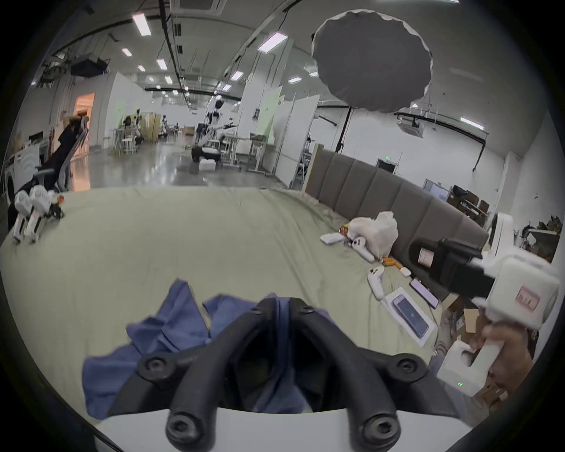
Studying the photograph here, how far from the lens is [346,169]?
878 millimetres

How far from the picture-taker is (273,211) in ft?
2.491

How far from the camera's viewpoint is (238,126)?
15.562 feet

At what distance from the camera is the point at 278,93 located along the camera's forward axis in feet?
9.637

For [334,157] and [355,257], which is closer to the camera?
[355,257]

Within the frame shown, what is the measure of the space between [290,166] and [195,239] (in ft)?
8.966

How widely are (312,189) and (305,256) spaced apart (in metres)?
0.711

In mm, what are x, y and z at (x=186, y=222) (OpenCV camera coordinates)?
(-329, -14, 509)

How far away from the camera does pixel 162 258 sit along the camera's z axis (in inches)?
13.59

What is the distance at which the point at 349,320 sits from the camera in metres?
0.340

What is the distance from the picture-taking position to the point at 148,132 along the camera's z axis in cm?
439.9

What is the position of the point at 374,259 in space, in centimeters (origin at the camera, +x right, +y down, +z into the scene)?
(36.6, 13.4, 59.6)

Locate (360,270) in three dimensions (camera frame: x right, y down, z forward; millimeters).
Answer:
(276, 155, 536)

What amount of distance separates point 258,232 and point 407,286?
620 millimetres

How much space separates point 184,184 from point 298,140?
198.0 centimetres

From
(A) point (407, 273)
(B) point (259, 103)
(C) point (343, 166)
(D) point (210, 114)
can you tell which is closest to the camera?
(A) point (407, 273)

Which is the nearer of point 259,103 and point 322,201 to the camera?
point 322,201

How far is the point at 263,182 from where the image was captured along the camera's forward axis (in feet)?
10.135

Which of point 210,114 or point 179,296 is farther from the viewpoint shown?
point 210,114

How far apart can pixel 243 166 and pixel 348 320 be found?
4110mm

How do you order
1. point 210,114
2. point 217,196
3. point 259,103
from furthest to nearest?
1. point 259,103
2. point 210,114
3. point 217,196

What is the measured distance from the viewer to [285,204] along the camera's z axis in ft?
2.857

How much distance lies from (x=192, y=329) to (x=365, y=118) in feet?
27.692
